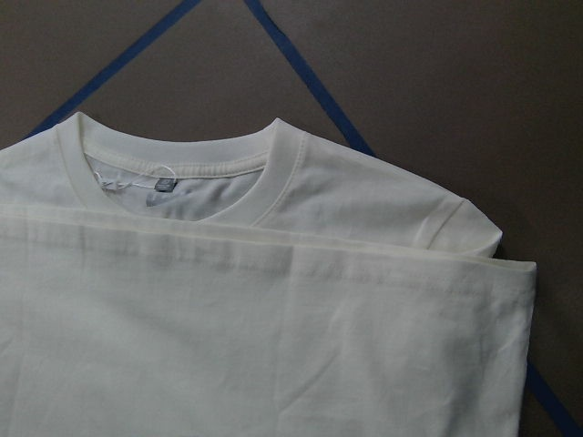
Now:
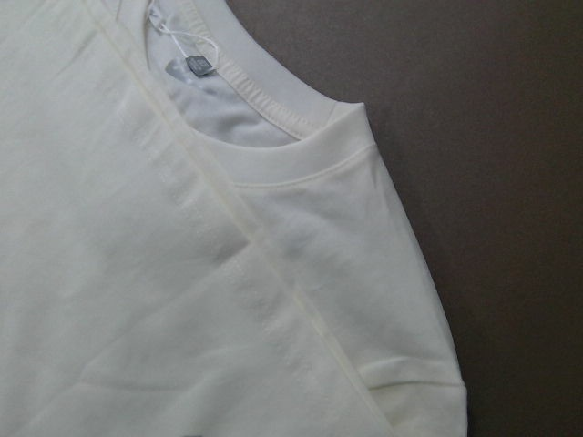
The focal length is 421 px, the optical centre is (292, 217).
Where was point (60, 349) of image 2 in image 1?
out of view
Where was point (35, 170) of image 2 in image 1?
out of view
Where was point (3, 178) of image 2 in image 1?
out of view
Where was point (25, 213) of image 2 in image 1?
out of view
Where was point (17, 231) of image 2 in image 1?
out of view
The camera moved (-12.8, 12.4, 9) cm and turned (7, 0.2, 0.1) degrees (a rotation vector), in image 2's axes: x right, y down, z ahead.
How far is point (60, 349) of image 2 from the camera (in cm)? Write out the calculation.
Same point in image 1: out of view, so can't triangulate
Estimated depth ≈ 22.6 cm
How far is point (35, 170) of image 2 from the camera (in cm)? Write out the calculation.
Same point in image 1: out of view, so can't triangulate
Estimated depth ≈ 25.1 cm
